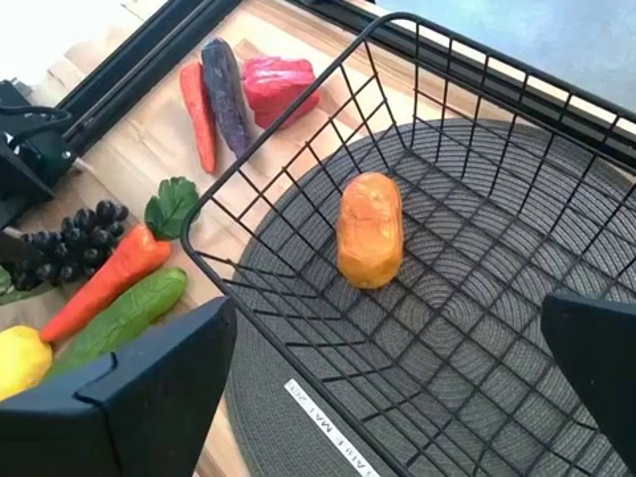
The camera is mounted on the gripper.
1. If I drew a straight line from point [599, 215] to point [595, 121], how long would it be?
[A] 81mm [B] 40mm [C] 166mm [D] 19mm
A
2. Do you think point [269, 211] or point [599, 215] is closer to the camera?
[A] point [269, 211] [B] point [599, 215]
B
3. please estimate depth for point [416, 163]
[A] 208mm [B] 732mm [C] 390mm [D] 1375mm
C
